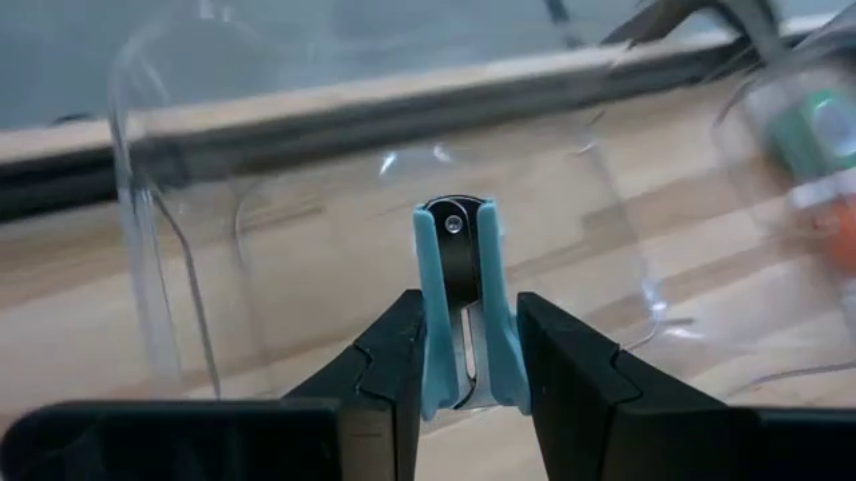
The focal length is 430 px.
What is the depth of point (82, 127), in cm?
20.7
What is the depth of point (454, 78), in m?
0.262
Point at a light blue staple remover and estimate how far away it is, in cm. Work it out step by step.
Pixel: (474, 373)
Opposite edges: (464, 196), (475, 407)
Apparent size = √((475 - 464)² + (407 - 196)²) = 211 px
Actual size ≈ 5.3 cm
Depth = focal length × actual size / apparent size = 430 × 5.3 / 211 = 10.8 cm
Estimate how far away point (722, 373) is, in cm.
27.1
